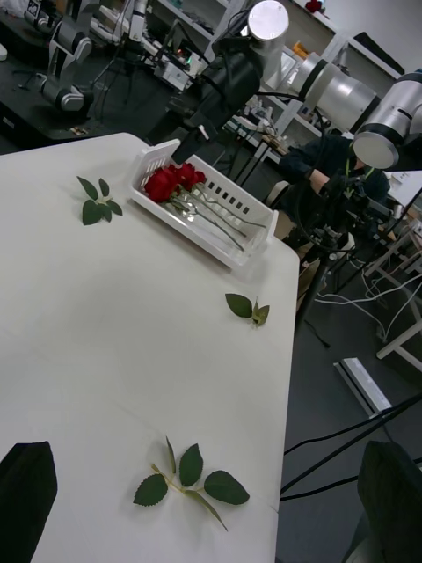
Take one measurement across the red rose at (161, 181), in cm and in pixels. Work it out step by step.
True size ≈ 7.0 cm
Opposite edges: (153, 173), (172, 193)
Size in the image = √((172 − 153)² + (193 − 173)²) = 28 px
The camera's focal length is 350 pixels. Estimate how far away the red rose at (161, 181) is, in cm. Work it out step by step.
Depth = focal length × true size ÷ size in the image = 350 × 7.0 ÷ 28 = 87.5 cm
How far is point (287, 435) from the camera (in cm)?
166.1
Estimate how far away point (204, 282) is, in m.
0.76
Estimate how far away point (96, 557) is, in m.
0.32
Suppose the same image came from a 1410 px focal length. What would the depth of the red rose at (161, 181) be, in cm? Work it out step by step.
Depth = focal length × true size ÷ size in the image = 1410 × 7.0 ÷ 28 = 352.5 cm
